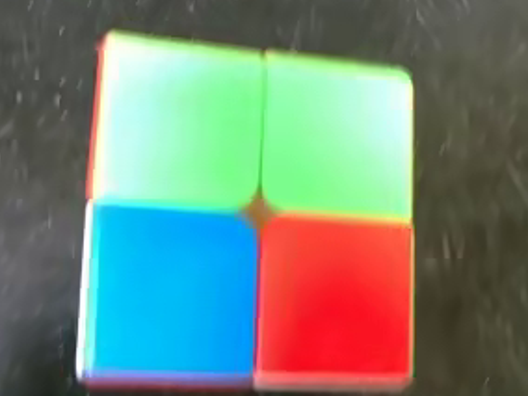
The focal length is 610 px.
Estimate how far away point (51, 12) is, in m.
0.139
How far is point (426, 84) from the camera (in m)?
0.161
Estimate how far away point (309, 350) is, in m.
0.093
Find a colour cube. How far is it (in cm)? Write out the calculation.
Position in the image: (248, 281)
Endpoints: (243, 385), (251, 50)
Span in pixels = √((251 - 243)² + (385 - 50)²) = 335 px
Actual span ≈ 5.2 cm
Distance = focal length · actual span / span in pixels = 610 · 5.2 / 335 = 9.5 cm
